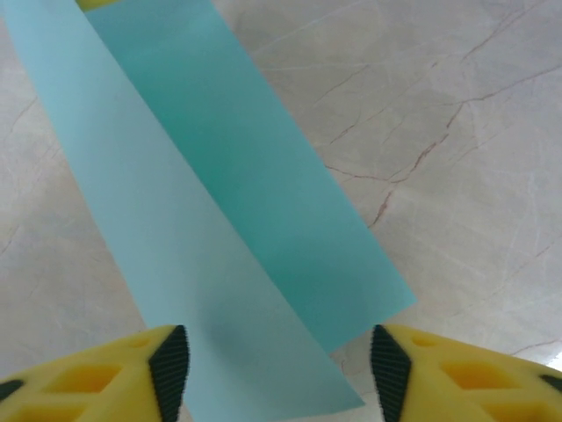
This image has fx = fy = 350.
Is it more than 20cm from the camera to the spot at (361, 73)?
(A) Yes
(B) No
B
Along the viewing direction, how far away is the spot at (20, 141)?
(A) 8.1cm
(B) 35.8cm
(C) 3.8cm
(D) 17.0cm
D
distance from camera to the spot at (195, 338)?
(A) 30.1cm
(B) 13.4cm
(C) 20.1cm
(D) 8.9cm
B
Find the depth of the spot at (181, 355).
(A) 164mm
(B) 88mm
B
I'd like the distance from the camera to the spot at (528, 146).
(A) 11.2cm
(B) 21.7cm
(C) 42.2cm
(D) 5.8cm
A
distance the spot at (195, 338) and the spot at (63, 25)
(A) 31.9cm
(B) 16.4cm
B
